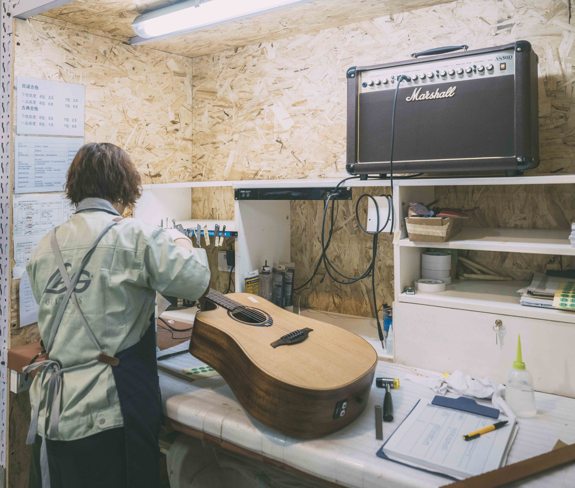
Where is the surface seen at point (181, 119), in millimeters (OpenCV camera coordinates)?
(-592, -692, 2404)

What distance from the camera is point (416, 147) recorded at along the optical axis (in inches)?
55.4

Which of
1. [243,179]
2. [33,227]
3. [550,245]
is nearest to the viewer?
[550,245]

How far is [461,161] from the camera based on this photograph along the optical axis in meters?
1.34

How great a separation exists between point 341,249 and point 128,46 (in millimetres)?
1421

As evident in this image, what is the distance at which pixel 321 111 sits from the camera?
79.7 inches

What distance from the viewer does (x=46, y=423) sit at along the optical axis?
110 cm

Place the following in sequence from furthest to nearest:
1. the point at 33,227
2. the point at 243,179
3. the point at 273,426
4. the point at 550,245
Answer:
the point at 243,179 > the point at 33,227 > the point at 550,245 > the point at 273,426

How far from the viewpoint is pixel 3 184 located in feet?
5.57

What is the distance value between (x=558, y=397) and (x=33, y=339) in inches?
76.0

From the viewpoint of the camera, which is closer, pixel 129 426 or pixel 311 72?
pixel 129 426

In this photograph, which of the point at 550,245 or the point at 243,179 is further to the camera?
the point at 243,179

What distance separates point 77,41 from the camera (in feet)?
6.21

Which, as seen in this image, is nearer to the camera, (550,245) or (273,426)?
(273,426)

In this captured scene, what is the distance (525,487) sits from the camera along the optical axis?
0.87m

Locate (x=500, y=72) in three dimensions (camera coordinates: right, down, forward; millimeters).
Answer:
(629, -507, 1275)

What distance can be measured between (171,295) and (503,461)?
0.88 metres

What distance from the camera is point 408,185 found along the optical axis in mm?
1511

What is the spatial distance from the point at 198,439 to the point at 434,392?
76 cm

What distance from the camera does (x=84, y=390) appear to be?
3.57ft

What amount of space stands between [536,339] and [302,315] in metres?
1.04

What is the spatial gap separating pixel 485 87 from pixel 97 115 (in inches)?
63.8

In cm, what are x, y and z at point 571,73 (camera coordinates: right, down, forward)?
(100, -60, 153)
